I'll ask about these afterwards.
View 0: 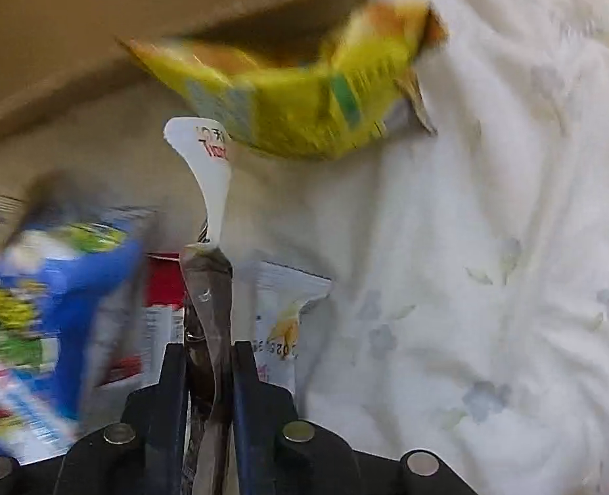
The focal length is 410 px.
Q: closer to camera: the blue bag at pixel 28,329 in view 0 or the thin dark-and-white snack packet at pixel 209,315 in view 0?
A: the thin dark-and-white snack packet
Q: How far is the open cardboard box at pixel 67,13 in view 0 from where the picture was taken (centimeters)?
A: ~19.4 centimetres
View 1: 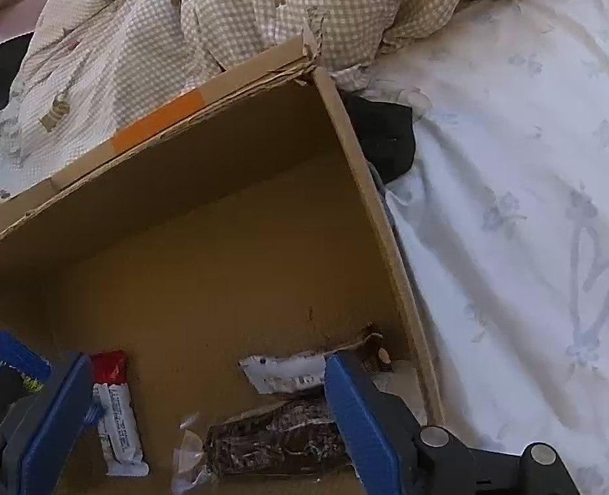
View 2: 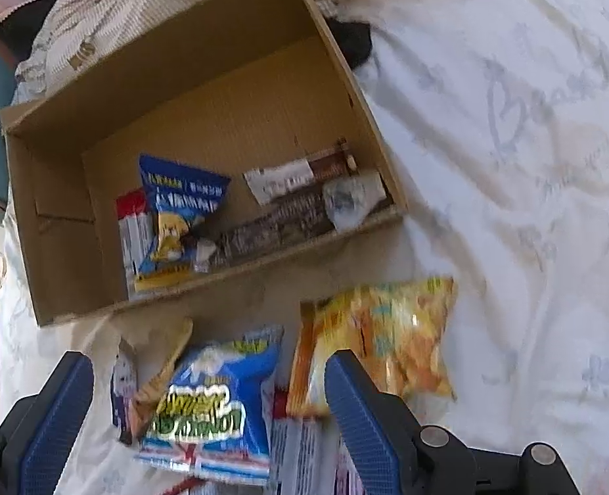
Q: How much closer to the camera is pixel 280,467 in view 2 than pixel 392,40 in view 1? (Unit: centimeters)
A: 11.3 centimetres
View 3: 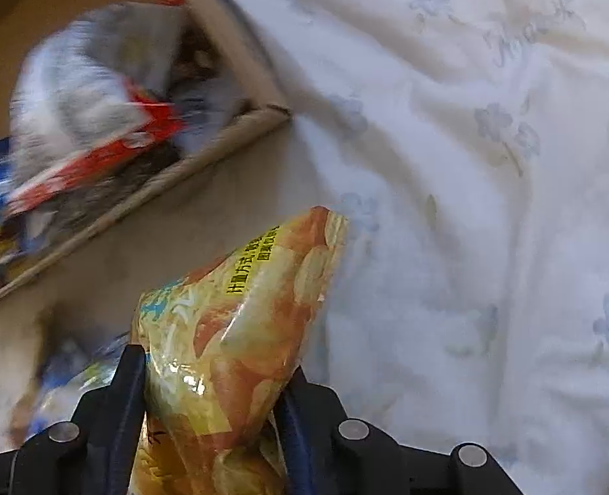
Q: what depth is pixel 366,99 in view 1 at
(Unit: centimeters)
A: ~31.0 centimetres
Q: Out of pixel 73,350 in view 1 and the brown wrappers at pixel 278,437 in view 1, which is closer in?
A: the brown wrappers at pixel 278,437 in view 1
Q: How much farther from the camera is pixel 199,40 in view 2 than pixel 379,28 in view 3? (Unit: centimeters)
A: 10.0 centimetres
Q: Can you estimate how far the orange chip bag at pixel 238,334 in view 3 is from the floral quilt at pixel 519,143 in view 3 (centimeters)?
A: ~13.6 centimetres
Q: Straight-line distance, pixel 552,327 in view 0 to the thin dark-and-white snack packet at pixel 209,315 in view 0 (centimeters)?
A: ~14.0 centimetres
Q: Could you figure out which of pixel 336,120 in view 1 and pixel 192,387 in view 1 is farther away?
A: pixel 192,387 in view 1
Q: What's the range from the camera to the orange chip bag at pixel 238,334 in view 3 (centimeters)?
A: ~9.1 centimetres
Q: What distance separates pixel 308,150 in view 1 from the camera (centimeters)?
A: ~22.4 centimetres
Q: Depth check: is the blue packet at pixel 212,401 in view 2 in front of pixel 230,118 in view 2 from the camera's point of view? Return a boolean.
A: true
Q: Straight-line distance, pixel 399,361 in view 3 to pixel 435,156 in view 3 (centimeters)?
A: ~8.4 centimetres
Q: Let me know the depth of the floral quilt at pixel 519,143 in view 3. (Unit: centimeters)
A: ~14.8 centimetres
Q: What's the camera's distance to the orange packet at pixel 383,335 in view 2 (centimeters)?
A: ~22.3 centimetres
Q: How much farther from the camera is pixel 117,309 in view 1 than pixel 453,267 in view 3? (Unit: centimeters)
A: 11.3 centimetres
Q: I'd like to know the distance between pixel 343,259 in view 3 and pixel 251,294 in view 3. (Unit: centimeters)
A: ~8.3 centimetres
